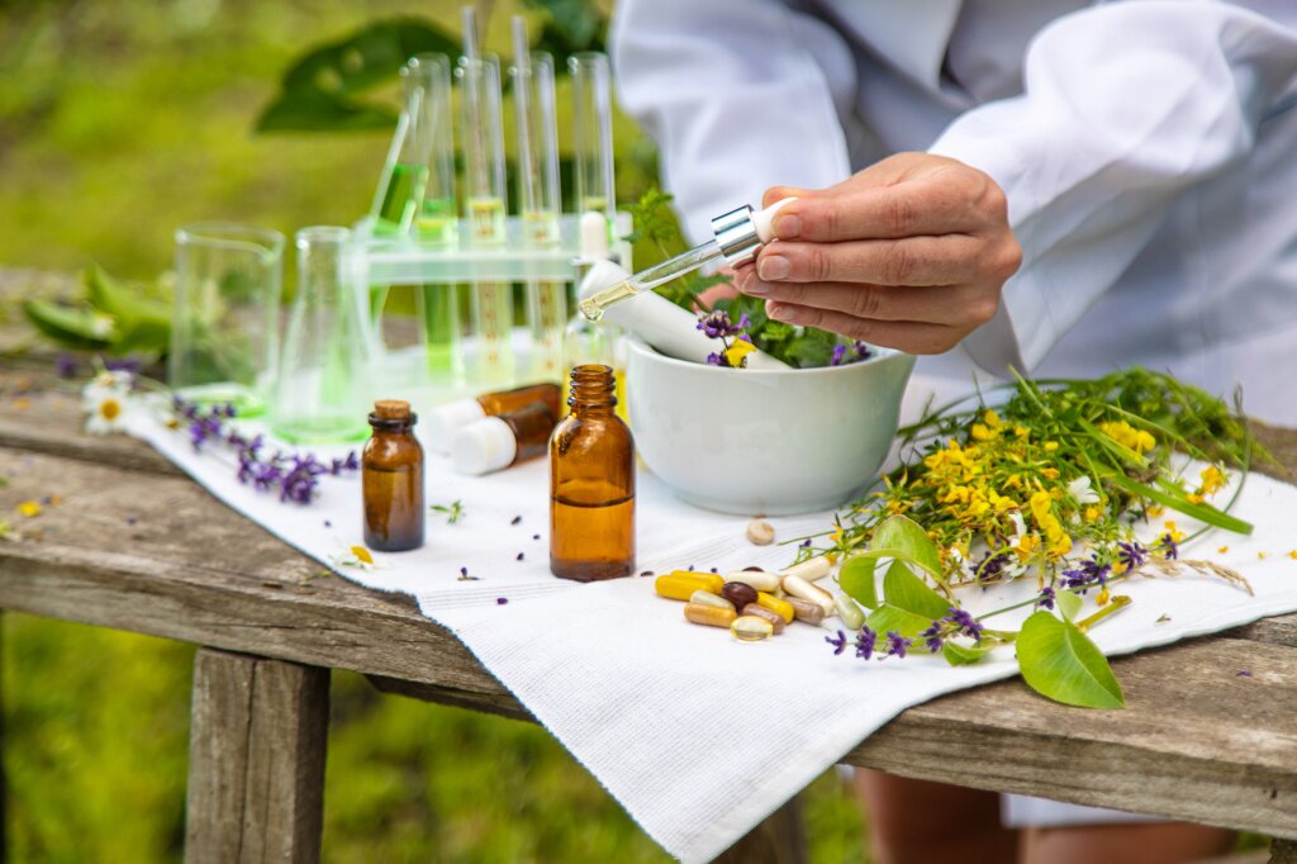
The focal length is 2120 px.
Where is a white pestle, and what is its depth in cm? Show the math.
Position in the image: (660, 321)
Edge pixels: (583, 279), (788, 368)
Size in the image = √((788 − 583)² + (368 − 279)²) = 223 px
Physical size ≈ 8.6 cm
Distance = focal length × physical size ÷ size in the image = 2120 × 8.6 ÷ 223 = 81.8 cm
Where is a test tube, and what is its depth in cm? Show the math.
Position in the image: (538, 200)
Edge pixels: (521, 15), (549, 379)
Size in the image = √((549 − 521)² + (379 − 15)²) = 365 px
Physical size ≈ 16.9 cm
Distance = focal length × physical size ÷ size in the image = 2120 × 16.9 ÷ 365 = 98.2 cm
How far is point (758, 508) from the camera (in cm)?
83.6
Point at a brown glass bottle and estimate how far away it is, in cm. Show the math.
Position in the image: (592, 483)
Edge pixels: (592, 366), (592, 579)
Size in the image = 579 − 366 = 213 px
Physical size ≈ 7.8 cm
Distance = focal length × physical size ÷ size in the image = 2120 × 7.8 ÷ 213 = 77.6 cm
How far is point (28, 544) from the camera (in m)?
0.834
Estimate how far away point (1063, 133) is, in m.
0.872
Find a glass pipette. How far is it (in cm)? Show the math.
Position in the image: (721, 246)
Edge pixels: (582, 313), (794, 199)
Size in the image = √((794 − 582)² + (313 − 199)²) = 241 px
Physical size ≈ 8.5 cm
Distance = focal length × physical size ÷ size in the image = 2120 × 8.5 ÷ 241 = 74.8 cm
